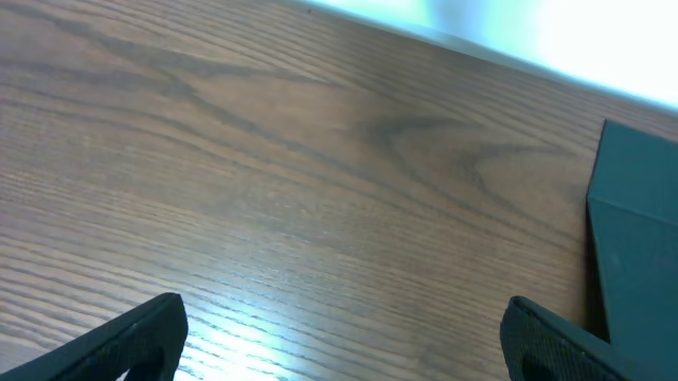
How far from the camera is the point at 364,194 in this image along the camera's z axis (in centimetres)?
30.9

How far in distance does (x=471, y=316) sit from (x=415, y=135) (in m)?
0.17

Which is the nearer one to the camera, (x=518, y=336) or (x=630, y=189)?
(x=518, y=336)

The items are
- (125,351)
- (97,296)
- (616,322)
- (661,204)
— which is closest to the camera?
(125,351)

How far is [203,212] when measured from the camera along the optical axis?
301 mm

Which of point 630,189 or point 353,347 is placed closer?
point 353,347

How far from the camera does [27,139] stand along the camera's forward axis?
0.30 meters

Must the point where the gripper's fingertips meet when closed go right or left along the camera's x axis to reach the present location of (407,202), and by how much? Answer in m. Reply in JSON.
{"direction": "right", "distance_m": 0.060}

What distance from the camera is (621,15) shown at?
335 mm

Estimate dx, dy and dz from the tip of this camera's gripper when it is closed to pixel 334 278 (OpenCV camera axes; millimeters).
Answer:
(-5, 43, 207)

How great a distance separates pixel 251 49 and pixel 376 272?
0.23m

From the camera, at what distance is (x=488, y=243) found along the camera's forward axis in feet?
1.02

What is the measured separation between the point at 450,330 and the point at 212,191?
0.24m

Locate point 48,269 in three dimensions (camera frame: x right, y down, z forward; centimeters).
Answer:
(-25.0, 6.7, 29.0)

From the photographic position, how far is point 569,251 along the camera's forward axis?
31.4cm

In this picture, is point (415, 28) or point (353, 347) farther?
point (415, 28)

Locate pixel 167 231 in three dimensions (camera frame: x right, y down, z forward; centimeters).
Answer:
(-15.1, 3.5, 29.8)

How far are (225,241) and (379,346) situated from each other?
163mm

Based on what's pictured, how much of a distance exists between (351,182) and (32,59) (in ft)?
1.00

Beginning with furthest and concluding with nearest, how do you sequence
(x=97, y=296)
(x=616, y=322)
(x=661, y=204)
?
(x=661, y=204), (x=97, y=296), (x=616, y=322)

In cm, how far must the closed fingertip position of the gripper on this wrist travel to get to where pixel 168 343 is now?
4.4

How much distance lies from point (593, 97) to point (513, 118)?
84 millimetres

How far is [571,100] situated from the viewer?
1.072 ft

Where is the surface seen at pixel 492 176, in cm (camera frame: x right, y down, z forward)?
(13.9, -1.4, 31.7)

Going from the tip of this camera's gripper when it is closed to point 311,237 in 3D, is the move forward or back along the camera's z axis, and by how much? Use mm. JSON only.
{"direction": "forward", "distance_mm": 209}

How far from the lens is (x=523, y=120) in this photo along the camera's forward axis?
0.32 metres

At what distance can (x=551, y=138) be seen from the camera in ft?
1.06
